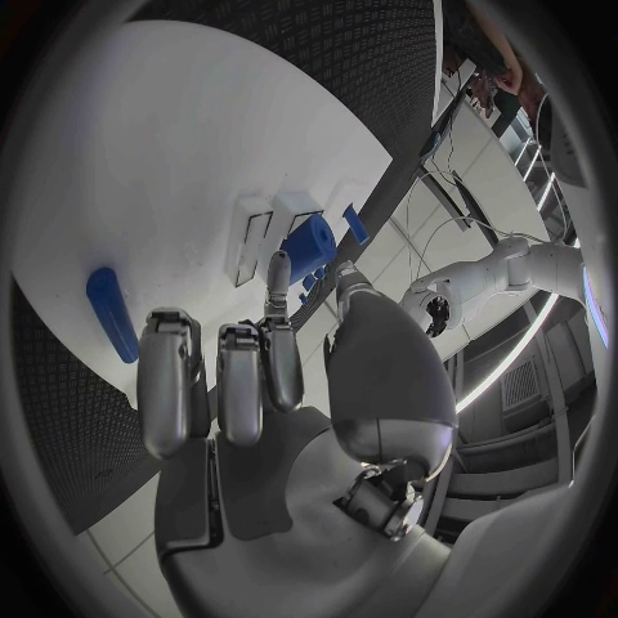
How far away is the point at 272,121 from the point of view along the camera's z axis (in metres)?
0.07

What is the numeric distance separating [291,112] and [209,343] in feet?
0.60

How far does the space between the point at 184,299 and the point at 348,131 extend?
0.16 m

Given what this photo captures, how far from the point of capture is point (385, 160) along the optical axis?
0.22m

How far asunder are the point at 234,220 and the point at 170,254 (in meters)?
0.04

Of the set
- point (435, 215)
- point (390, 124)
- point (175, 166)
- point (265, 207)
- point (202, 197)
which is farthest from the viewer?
point (435, 215)

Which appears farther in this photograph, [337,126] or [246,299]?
[246,299]

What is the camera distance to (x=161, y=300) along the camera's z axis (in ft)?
0.27

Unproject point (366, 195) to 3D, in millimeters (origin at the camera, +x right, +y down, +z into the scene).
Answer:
(101, -148, 253)

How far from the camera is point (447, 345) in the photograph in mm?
1210

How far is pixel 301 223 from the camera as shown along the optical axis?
0.12m

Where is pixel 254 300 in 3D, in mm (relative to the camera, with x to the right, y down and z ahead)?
(-60, -6, 201)

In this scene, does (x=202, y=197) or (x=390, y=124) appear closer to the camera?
(x=202, y=197)

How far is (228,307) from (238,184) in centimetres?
10.4

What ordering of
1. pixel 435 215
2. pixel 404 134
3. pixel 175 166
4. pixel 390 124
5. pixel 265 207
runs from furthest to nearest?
pixel 435 215 > pixel 404 134 > pixel 390 124 > pixel 265 207 > pixel 175 166

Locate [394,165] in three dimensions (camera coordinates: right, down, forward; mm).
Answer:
(189, -240, 291)

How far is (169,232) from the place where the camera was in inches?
2.52

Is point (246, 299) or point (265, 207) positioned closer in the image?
point (265, 207)

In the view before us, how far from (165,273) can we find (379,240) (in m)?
1.60

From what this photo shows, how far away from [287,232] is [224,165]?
0.196 feet

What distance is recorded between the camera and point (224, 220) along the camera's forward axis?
8.9 cm

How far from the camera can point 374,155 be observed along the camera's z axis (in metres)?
0.17

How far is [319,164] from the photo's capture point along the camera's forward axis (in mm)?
119
